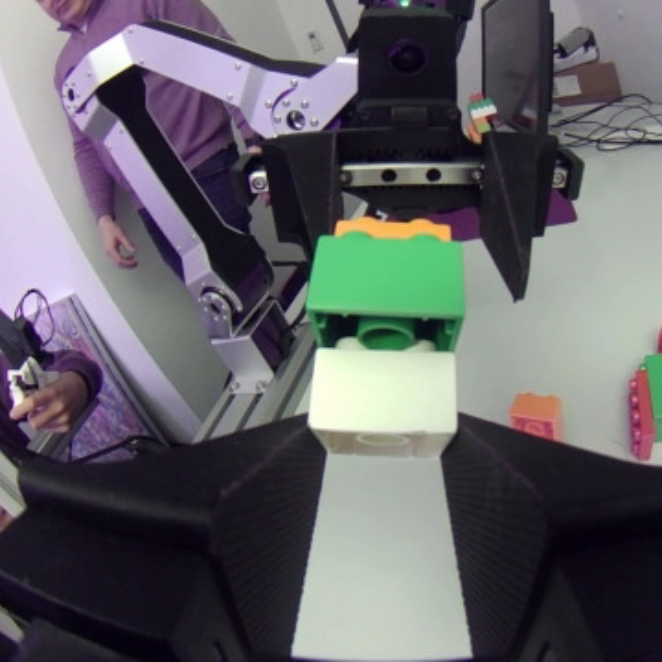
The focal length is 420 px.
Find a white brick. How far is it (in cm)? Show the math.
Location: (383, 394)
Opposite edges: (309, 399), (454, 406)
Apparent size = sqrt((454 - 309)^2 + (406 - 399)^2) = 145 px
Real size: about 3.4 cm
Distance = focal length * real size / apparent size = 420 * 3.4 / 145 = 9.8 cm
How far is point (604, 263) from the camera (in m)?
0.454
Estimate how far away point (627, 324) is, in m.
0.361
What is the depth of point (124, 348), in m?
1.251
